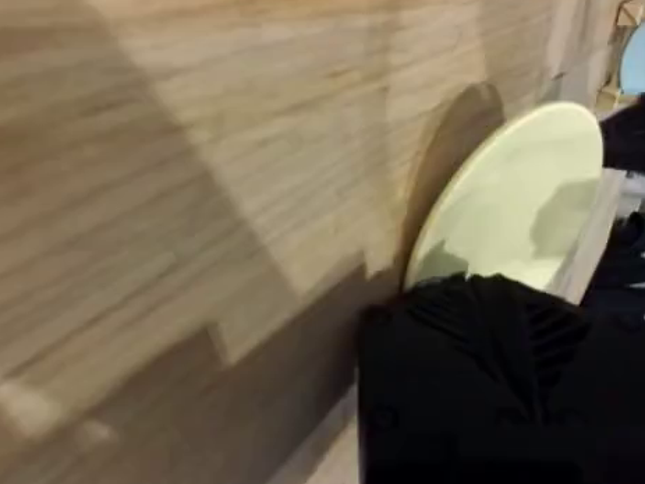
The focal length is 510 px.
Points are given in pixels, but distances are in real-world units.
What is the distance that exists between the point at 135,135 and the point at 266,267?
45mm

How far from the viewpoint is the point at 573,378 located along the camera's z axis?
137 millimetres

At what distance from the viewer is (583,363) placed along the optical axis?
14.3 cm

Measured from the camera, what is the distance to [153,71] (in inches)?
3.18

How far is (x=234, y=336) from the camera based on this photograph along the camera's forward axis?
115 millimetres

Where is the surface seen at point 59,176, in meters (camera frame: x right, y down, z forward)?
(-0.037, -0.009, 0.073)

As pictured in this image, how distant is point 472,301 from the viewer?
0.561 ft

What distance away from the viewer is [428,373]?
13.9cm

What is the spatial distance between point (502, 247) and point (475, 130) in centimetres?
4.9

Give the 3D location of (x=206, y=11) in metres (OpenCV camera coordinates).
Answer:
(-0.019, -0.038, 0.086)

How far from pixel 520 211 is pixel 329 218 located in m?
0.10

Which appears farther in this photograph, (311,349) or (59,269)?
(311,349)

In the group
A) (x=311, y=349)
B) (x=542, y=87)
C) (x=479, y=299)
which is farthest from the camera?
(x=542, y=87)

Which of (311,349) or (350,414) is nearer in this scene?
(311,349)

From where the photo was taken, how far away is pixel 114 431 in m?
0.09

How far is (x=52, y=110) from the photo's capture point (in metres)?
0.07

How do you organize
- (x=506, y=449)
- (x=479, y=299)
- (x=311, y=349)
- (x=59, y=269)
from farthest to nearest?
(x=479, y=299) > (x=311, y=349) > (x=506, y=449) > (x=59, y=269)

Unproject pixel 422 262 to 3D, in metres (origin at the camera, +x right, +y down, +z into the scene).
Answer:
(0.036, 0.007, 0.178)

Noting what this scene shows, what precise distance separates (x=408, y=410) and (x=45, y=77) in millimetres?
106

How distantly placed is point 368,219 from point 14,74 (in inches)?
3.99

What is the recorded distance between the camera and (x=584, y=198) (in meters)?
0.21

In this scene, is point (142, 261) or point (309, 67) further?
point (309, 67)

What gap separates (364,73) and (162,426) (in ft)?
0.31
